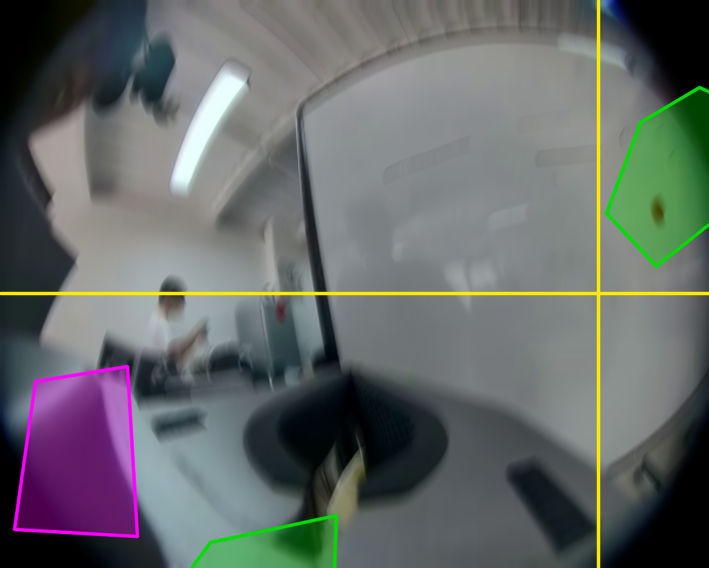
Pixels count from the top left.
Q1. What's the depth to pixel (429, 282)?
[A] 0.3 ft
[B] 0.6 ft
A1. [B] 0.6 ft

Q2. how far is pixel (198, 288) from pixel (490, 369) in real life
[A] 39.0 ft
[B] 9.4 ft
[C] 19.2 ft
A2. [B] 9.4 ft

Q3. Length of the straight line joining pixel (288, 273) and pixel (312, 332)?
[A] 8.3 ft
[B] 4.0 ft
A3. [B] 4.0 ft

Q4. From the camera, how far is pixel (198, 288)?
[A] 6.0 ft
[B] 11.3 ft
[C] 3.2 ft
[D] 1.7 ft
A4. [A] 6.0 ft

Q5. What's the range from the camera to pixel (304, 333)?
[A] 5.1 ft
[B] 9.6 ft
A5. [B] 9.6 ft

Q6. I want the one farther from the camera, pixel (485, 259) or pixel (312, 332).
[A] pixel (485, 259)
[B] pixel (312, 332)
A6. [B] pixel (312, 332)

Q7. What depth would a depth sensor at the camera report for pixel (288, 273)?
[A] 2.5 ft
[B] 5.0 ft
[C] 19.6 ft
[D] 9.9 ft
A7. [D] 9.9 ft

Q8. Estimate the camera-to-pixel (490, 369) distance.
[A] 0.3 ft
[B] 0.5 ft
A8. [B] 0.5 ft

